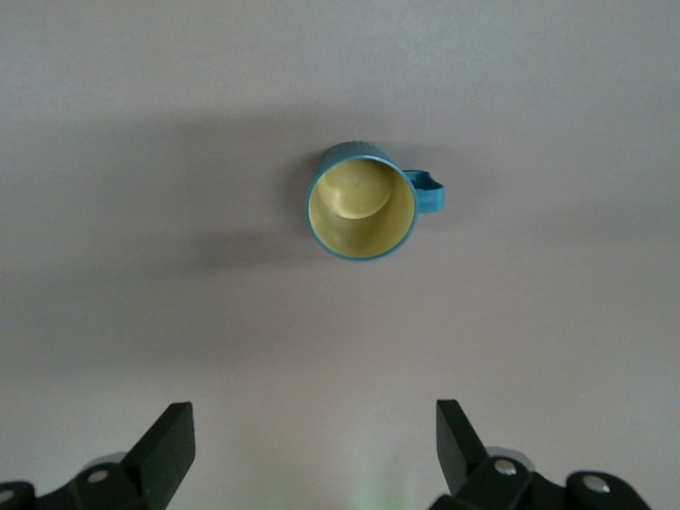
to reach the cup the gripper should move how much each direction in its frame
(A) 37 mm left, 84 mm down, 243 mm forward (B) 37 mm right, 84 mm up, 243 mm forward (C) 37 mm left, 84 mm up, 243 mm forward (D) 37 mm right, 84 mm down, 243 mm forward
-> B
